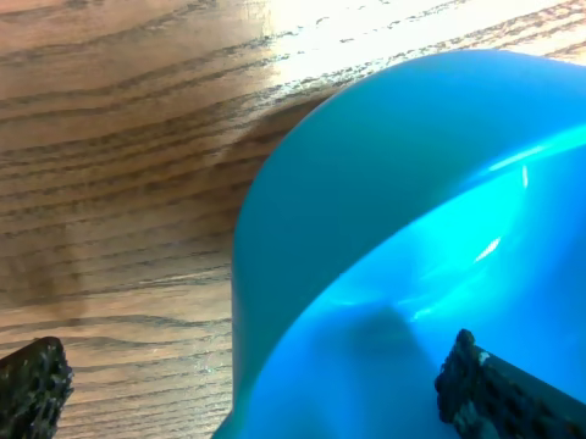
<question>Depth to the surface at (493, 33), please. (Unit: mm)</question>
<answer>98</answer>
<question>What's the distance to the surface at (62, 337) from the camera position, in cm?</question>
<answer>10.3</answer>
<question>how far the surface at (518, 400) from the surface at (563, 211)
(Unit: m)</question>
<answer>0.058</answer>
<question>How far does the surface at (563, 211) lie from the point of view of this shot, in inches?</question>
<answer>4.3</answer>
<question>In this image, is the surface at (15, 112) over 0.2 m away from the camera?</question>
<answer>no</answer>
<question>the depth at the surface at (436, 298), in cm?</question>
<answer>11.9</answer>
